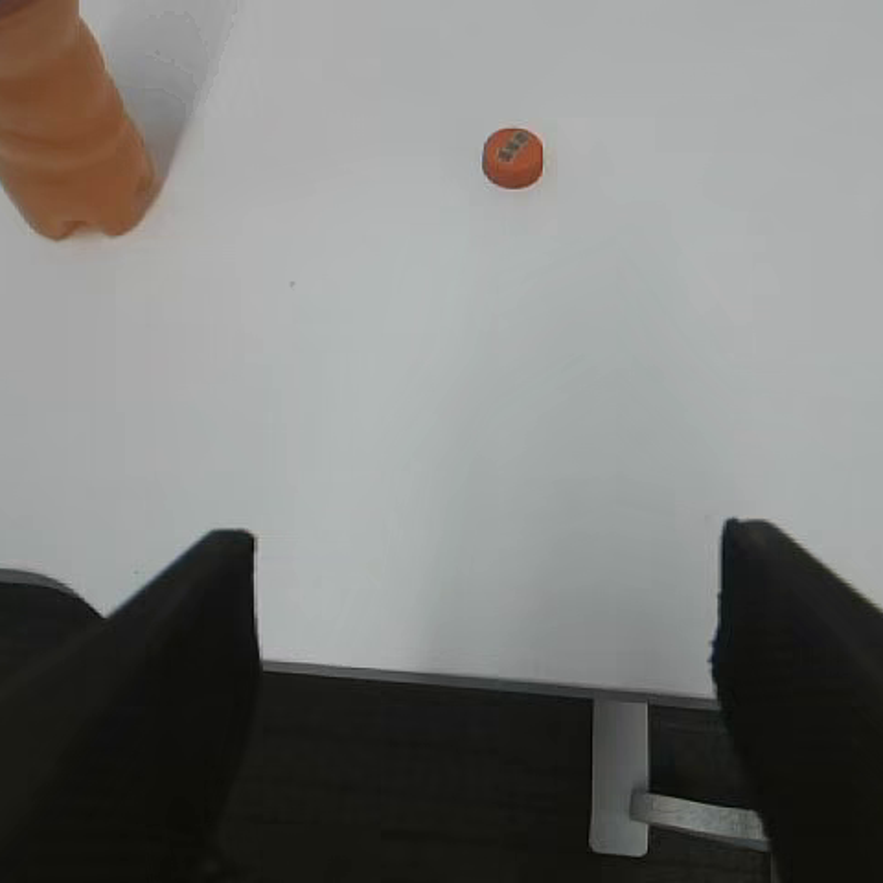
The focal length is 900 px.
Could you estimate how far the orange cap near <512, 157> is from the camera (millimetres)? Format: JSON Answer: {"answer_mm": 428}
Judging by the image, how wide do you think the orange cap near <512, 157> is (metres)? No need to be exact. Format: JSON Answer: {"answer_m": 0.03}
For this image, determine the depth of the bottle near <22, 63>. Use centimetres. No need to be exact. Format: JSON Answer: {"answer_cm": 33}
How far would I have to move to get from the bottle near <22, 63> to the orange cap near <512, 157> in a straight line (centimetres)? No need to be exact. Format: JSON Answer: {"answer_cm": 20}
